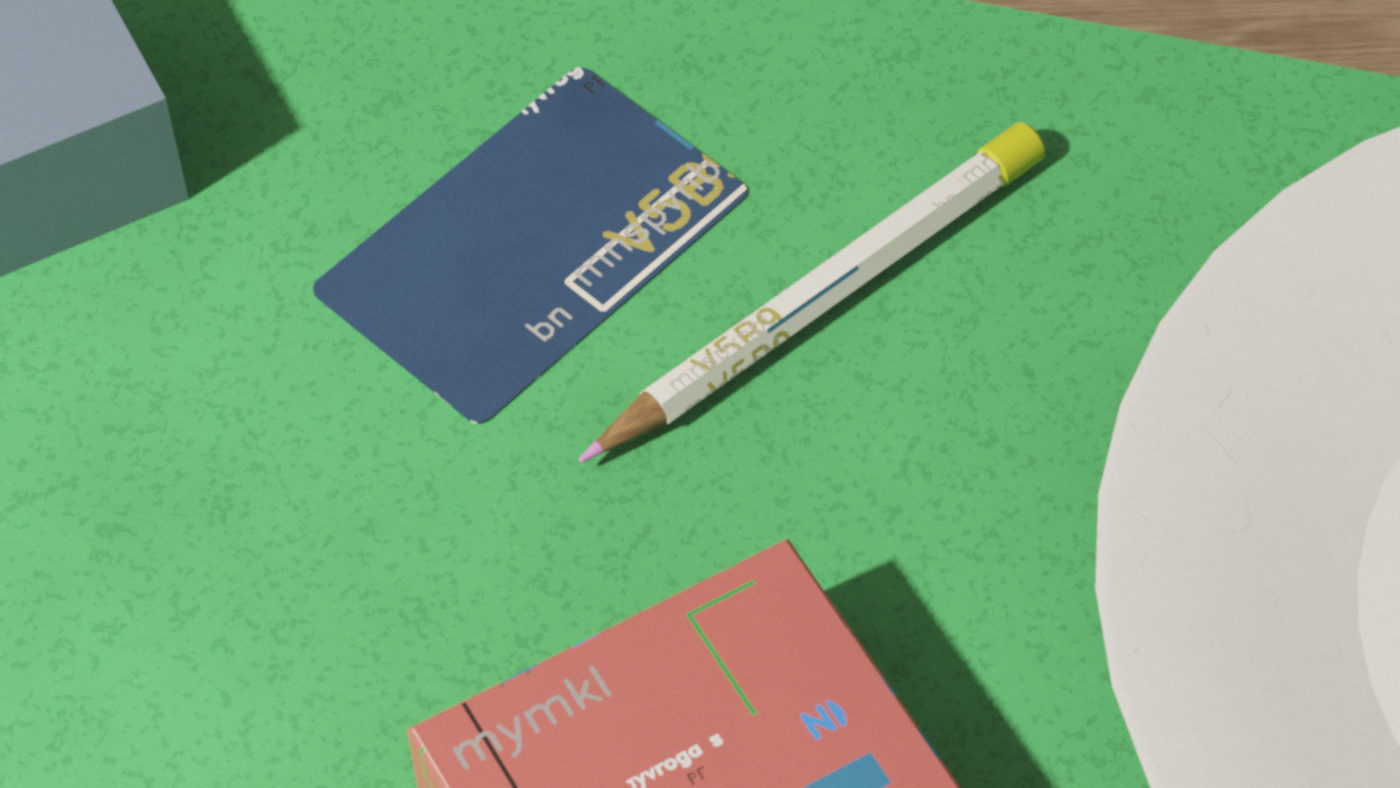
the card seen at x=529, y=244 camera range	31.8 inches
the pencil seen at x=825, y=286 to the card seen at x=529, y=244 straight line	2.7 inches
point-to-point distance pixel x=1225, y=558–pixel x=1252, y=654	0.9 inches
